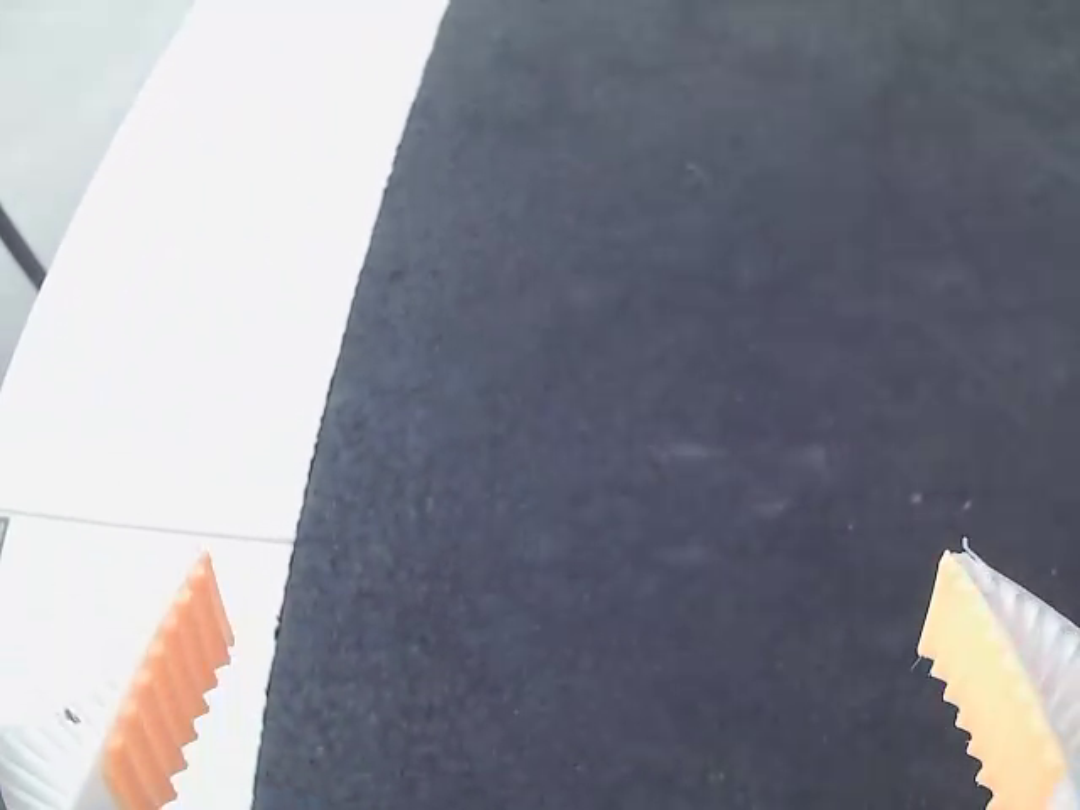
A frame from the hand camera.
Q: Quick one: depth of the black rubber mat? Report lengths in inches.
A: About 18 in.
